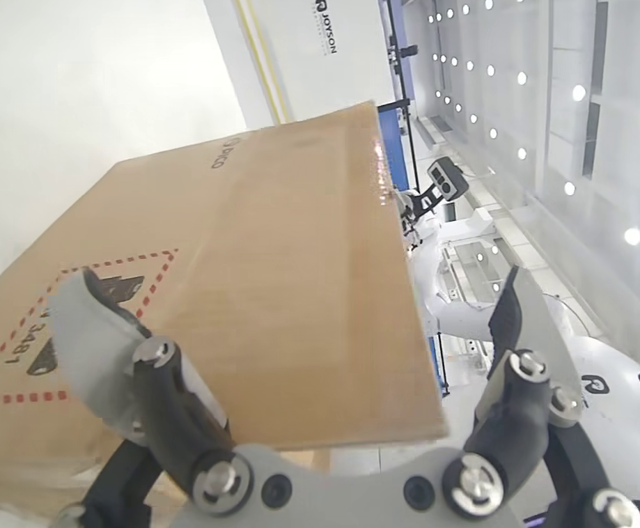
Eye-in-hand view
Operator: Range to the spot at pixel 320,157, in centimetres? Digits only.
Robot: 25.1
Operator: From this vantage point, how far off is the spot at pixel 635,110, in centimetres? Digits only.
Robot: 362.8
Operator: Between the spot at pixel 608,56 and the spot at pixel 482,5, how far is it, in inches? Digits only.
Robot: 123.8
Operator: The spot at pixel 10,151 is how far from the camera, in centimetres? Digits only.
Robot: 25.6
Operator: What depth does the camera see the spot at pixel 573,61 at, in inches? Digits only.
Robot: 170.6
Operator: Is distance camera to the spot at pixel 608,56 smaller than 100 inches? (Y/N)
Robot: N.
